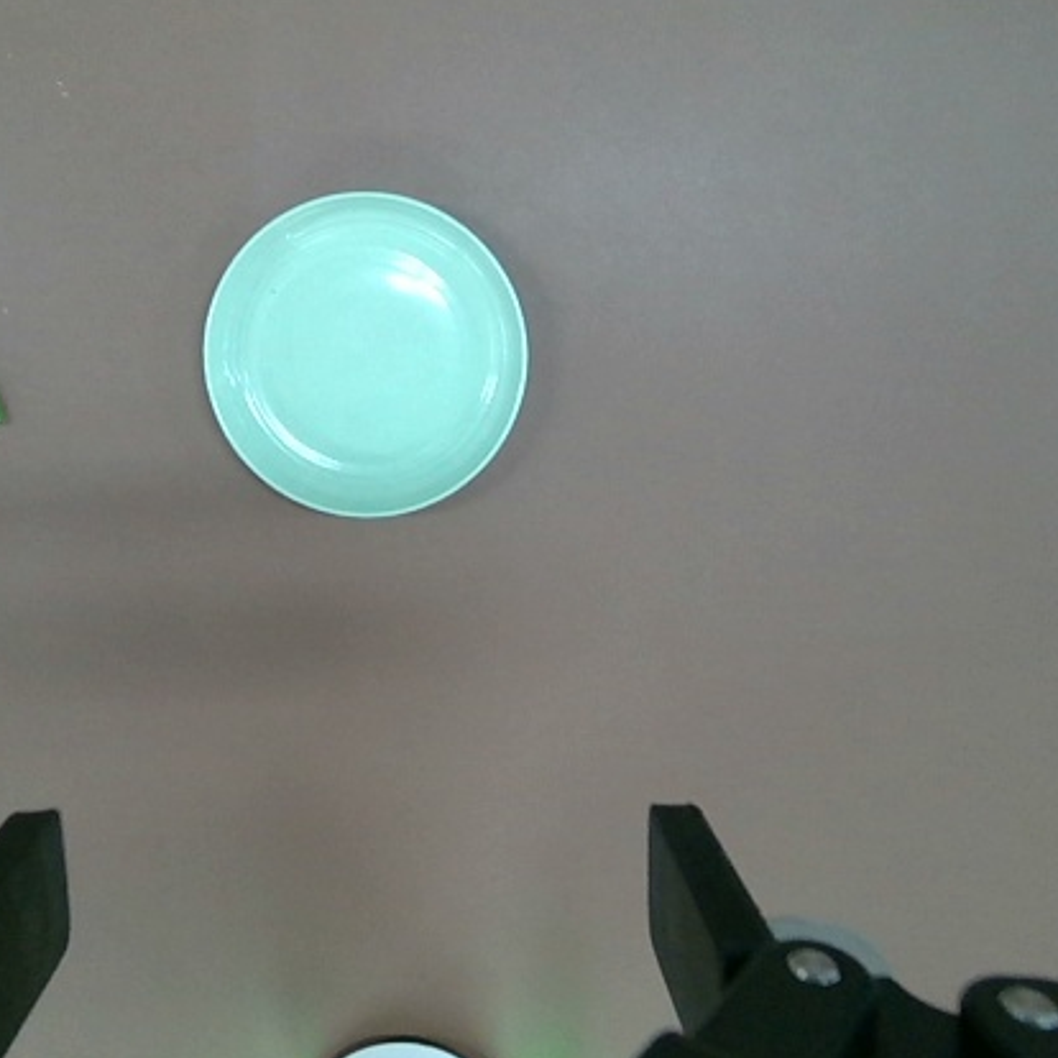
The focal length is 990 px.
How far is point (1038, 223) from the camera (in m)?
0.60
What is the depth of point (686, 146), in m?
0.60
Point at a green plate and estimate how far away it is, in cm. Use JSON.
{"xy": [369, 351], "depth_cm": 62.7}
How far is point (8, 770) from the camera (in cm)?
68.0
